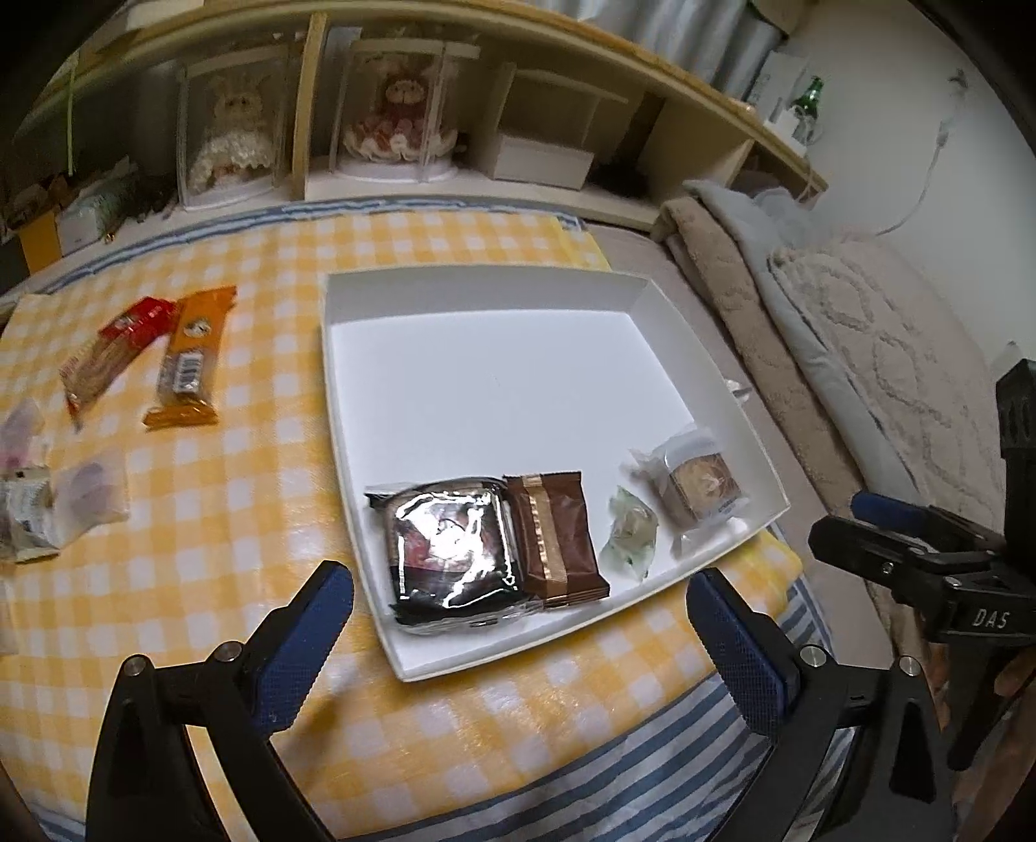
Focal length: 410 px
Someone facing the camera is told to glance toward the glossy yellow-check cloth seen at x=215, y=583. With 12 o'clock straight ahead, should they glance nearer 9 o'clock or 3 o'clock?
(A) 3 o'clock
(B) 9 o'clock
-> (A) 3 o'clock
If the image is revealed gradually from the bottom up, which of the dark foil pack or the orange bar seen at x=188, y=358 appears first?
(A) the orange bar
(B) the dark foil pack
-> (B) the dark foil pack
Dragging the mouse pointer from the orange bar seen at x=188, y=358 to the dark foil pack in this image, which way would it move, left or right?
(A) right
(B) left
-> (A) right
